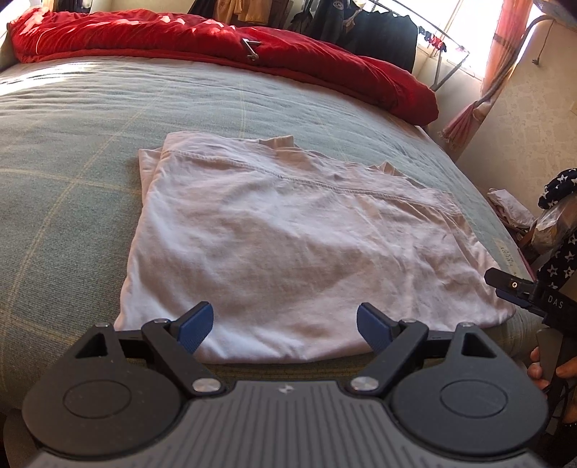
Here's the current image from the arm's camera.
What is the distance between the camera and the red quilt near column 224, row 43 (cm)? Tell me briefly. Measured from the camera, the red quilt near column 224, row 43 is 63.2 centimetres away.
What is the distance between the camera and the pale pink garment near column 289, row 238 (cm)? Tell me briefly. Measured from the camera, the pale pink garment near column 289, row 238 is 22.0 centimetres away.
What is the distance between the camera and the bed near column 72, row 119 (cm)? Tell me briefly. Measured from the camera, the bed near column 72, row 119 is 25.8 centimetres away.
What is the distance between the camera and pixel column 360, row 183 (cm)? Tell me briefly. Measured from the camera, pixel column 360, row 183 is 33.7 centimetres away.
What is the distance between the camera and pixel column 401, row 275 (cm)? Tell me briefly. Measured from the camera, pixel column 401, row 275 is 23.8 centimetres away.
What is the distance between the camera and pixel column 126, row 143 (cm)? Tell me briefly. Measured from the camera, pixel column 126, row 143 is 25.7 centimetres away.
